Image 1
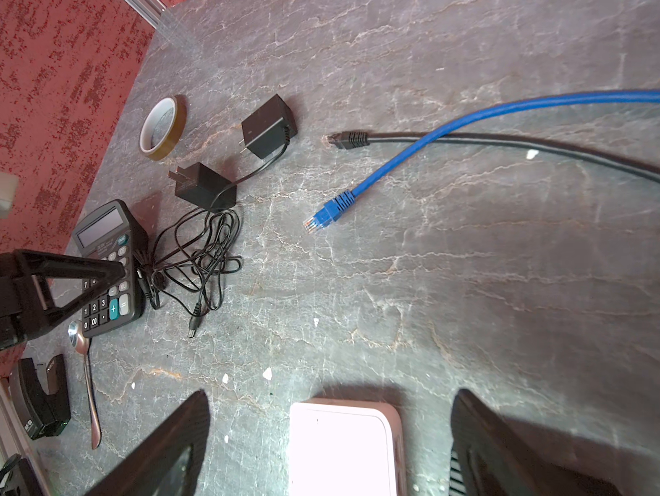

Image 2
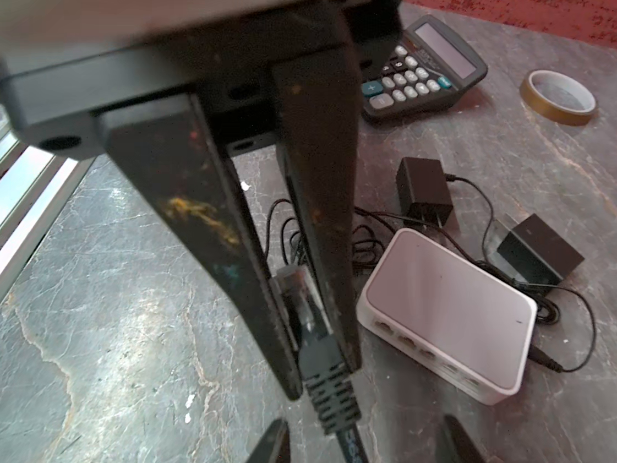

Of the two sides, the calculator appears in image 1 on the left.
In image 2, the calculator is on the right.
